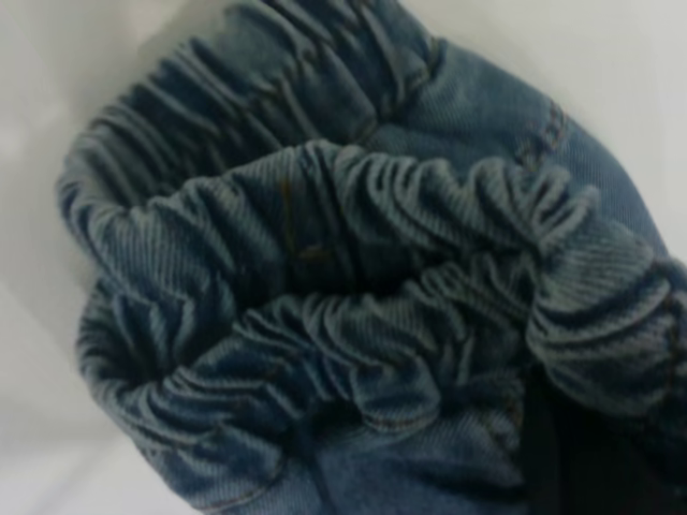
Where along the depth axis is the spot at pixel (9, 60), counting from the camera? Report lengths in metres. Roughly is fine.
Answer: The spot at pixel (9, 60) sits about 0.20 m away.
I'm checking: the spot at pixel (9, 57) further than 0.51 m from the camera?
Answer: no
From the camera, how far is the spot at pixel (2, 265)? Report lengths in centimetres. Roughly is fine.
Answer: It's about 21 cm away.
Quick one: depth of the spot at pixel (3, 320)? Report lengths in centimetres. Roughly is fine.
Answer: It's about 21 cm away.
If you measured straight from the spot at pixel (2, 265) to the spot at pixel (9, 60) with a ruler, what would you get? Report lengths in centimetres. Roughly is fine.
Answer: roughly 6 cm
